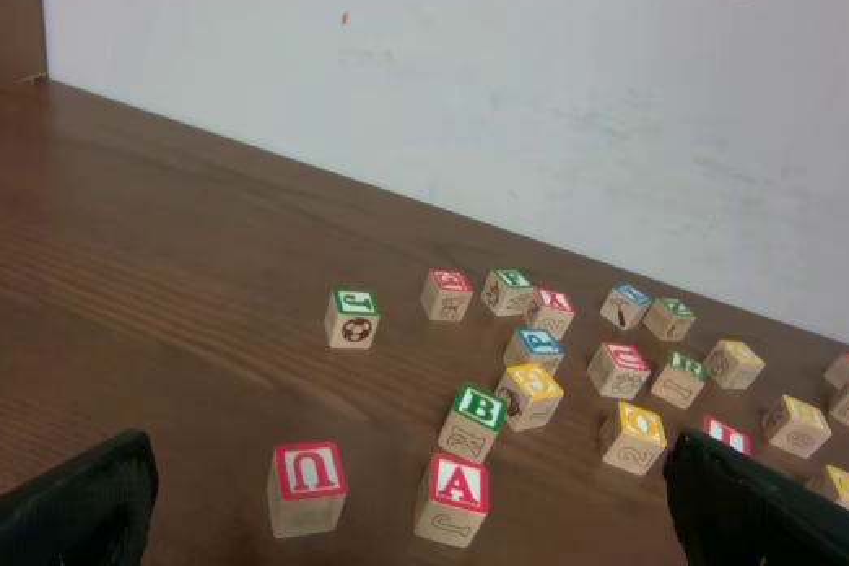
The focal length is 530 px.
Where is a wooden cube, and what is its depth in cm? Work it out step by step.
Position in the image: (308, 490)
Edge pixels: (301, 444), (312, 533)
Size in the image = √((312 − 301)² + (533 − 444)²) = 90 px
Physical size ≈ 4.1 cm
Depth = focal length × physical size / size in the image = 530 × 4.1 / 90 = 24.1 cm
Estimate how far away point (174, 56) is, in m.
0.609
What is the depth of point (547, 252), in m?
0.604
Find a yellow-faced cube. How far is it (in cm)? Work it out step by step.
Position in the image: (796, 425)
Edge pixels: (785, 449), (807, 404)
Size in the image = √((807 − 785)² + (449 − 404)²) = 50 px
Physical size ≈ 3.9 cm
Depth = focal length × physical size / size in the image = 530 × 3.9 / 50 = 41.3 cm
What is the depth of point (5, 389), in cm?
27.4
